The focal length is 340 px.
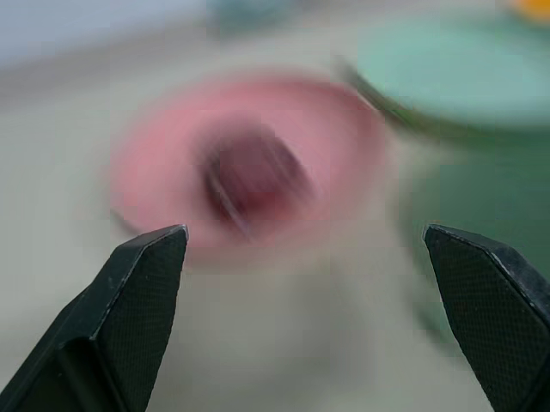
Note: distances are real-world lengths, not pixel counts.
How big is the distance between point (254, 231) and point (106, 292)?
14.2 centimetres

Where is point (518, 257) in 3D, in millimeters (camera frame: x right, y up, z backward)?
(52, -11, -71)

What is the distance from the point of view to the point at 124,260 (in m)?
0.07

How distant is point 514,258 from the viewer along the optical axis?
0.07 meters

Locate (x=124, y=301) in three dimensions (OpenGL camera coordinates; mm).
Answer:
(-28, -18, -63)

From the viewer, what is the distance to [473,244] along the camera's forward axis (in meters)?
0.08

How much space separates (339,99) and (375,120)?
0.04 meters

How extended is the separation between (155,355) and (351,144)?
202 millimetres

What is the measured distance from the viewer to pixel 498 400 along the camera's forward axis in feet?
0.23

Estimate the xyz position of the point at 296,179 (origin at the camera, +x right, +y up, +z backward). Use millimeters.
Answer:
(14, 18, -222)

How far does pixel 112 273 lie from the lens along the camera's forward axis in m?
0.07

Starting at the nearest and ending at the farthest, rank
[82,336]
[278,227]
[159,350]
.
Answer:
[82,336] < [159,350] < [278,227]

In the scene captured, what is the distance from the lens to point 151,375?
0.239ft

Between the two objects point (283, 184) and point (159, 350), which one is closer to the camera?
point (159, 350)

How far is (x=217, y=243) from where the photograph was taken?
0.20 meters

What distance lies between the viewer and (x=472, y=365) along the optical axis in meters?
0.08

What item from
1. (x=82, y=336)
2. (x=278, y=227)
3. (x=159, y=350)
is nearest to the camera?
(x=82, y=336)

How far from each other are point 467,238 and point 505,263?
0.01 m

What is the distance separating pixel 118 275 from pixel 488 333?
0.08m

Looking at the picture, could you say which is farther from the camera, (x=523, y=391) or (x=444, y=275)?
(x=444, y=275)

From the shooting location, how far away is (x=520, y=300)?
2.47 inches
